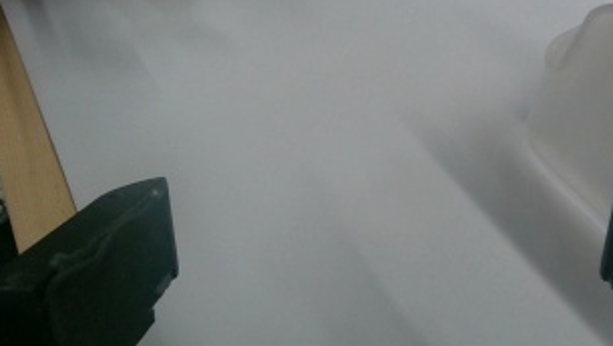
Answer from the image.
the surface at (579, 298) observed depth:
16 centimetres.
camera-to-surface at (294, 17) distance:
27 centimetres.
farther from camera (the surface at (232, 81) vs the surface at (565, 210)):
The surface at (232, 81).
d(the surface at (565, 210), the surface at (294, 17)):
19 centimetres.
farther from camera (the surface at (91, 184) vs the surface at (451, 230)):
The surface at (91, 184).
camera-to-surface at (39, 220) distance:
21 centimetres.
